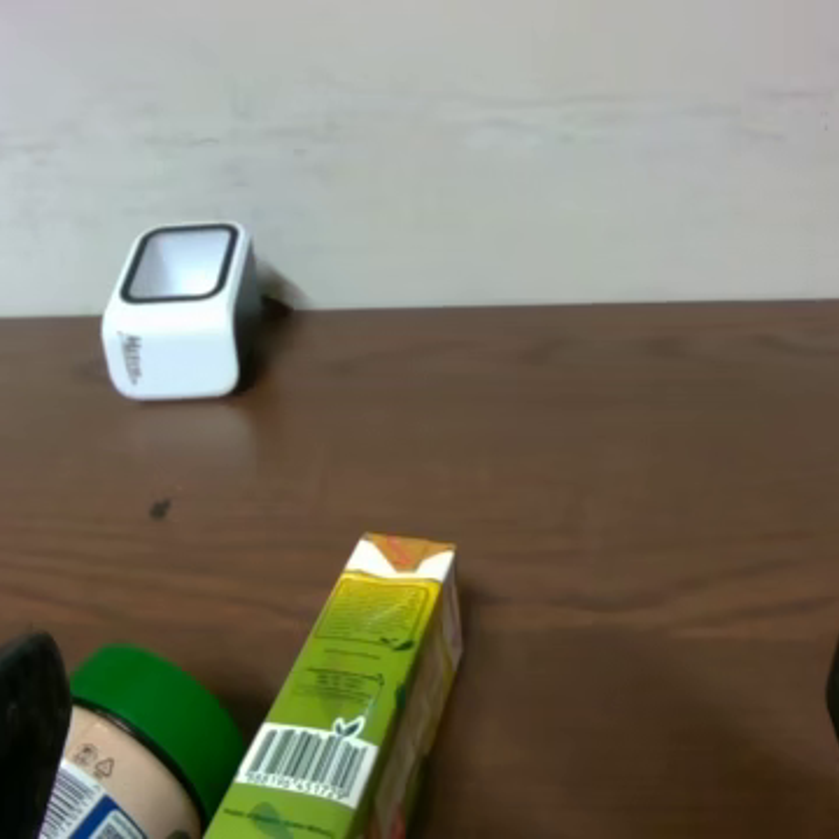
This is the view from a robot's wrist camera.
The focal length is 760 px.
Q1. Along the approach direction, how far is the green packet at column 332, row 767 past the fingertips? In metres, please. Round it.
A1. 0.07 metres more.

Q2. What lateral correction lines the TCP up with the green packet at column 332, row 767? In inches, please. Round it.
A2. About 1 inch left, I think.

